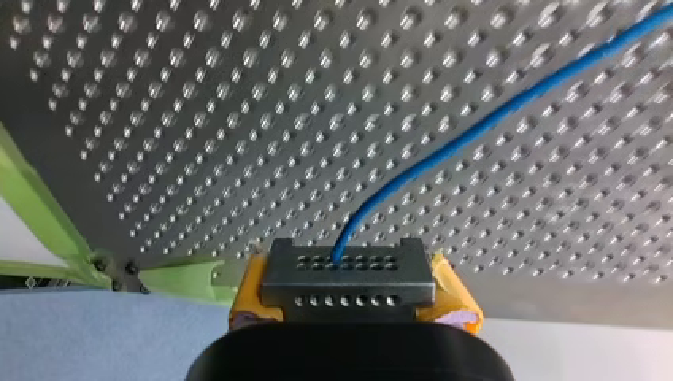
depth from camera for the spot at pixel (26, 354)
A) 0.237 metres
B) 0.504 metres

B) 0.504 metres

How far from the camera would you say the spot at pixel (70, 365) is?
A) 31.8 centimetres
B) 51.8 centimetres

B) 51.8 centimetres

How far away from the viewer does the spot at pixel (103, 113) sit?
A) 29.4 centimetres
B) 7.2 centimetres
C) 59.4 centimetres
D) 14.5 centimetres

A) 29.4 centimetres

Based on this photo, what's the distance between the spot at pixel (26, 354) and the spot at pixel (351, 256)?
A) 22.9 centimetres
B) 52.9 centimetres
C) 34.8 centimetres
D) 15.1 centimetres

B) 52.9 centimetres

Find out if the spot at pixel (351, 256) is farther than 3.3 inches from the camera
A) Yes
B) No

A) Yes

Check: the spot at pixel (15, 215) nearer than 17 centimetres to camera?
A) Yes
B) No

B) No

